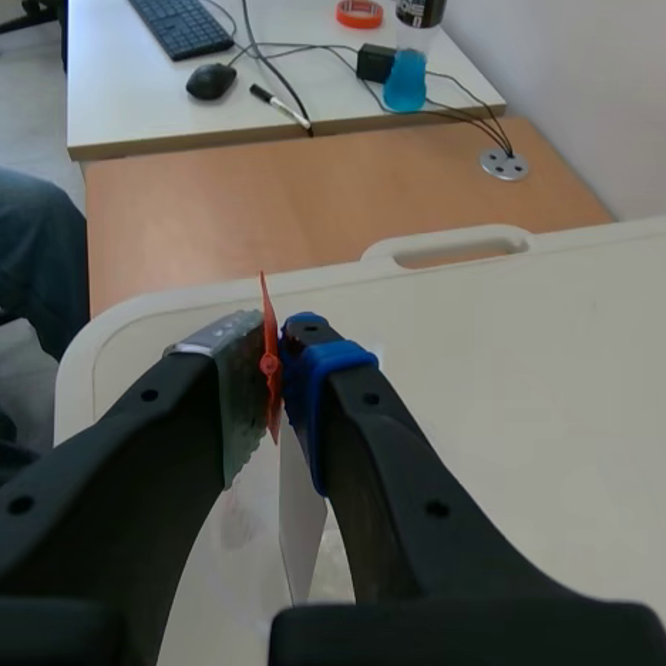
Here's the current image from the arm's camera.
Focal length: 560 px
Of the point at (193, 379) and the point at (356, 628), the point at (356, 628) is higher.
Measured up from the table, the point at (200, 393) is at 190 mm.
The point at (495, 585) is 218 mm above the table.
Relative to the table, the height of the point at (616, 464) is 0 mm.
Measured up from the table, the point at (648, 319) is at 0 mm.
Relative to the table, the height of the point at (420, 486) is 210 mm.
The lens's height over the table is 276 mm.
